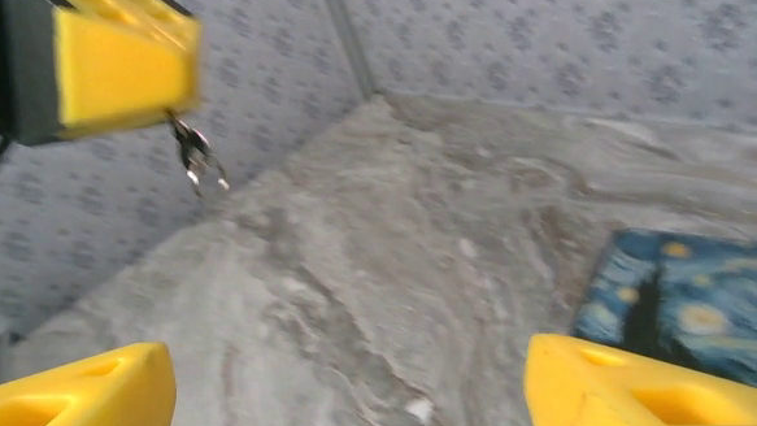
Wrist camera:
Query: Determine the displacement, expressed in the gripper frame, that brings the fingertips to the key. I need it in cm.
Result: 4.7 centimetres left, 0.8 centimetres up, 7.9 centimetres forward
